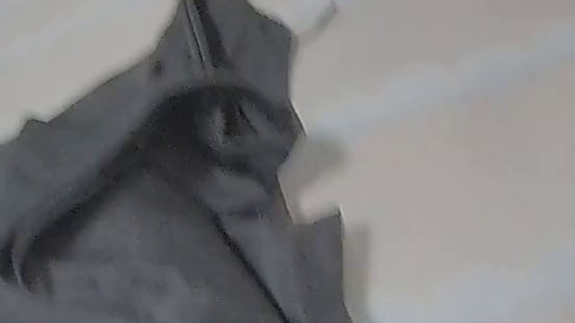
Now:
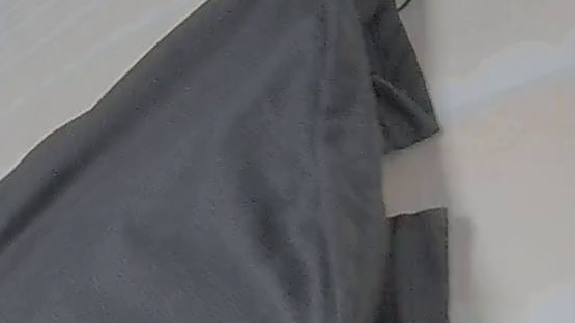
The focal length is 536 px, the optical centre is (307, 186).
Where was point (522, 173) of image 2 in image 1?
[422, 179]
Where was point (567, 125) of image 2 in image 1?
[460, 139]
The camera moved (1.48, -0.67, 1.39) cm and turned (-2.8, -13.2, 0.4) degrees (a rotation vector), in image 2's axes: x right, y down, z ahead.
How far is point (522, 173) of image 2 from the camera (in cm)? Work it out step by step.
In image 1: (422, 179)
Lens distortion: too large to triangulate
Depth ≈ 14.0 cm
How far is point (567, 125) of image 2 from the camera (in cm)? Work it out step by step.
In image 1: (460, 139)
Lens distortion: too large to triangulate
Depth ≈ 13.9 cm
